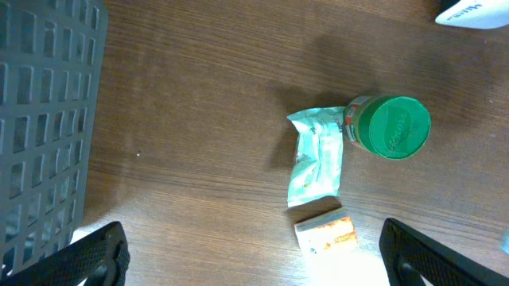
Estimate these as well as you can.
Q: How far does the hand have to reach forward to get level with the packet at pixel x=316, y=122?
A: 20.6 centimeters.
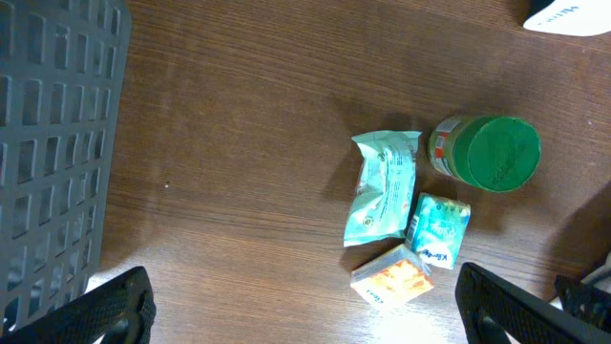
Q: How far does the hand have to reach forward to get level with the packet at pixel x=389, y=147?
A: 20.9 centimeters.
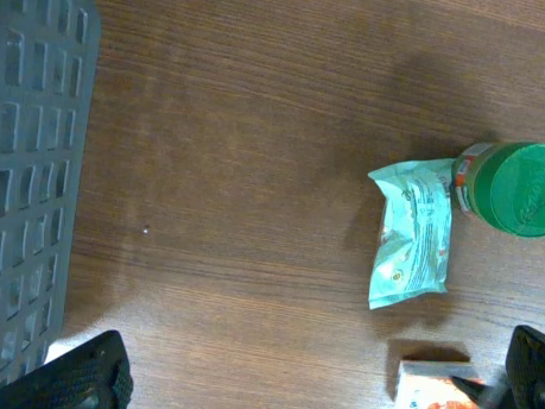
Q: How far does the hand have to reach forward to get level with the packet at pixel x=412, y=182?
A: 20.7 centimeters.
